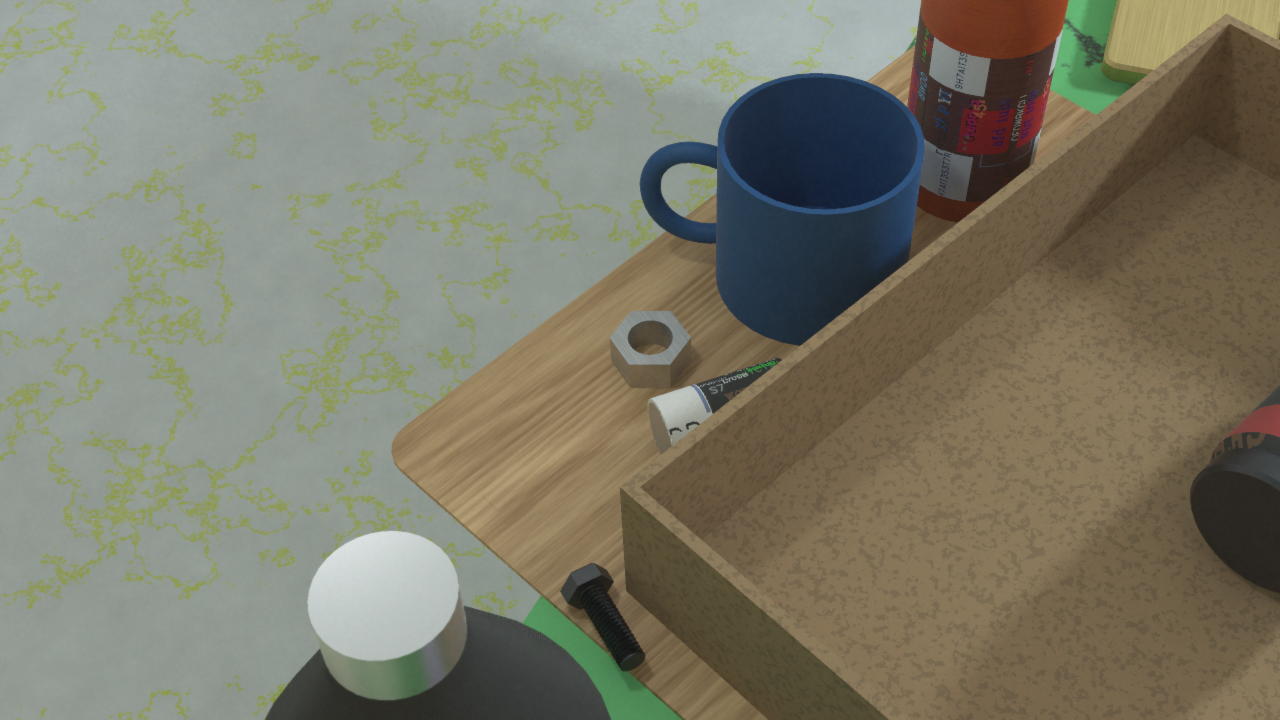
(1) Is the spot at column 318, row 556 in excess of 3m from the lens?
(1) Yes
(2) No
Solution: (2)
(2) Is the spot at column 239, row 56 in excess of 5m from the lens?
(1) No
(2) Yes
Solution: (1)
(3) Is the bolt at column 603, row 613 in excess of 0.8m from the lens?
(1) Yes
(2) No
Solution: (2)
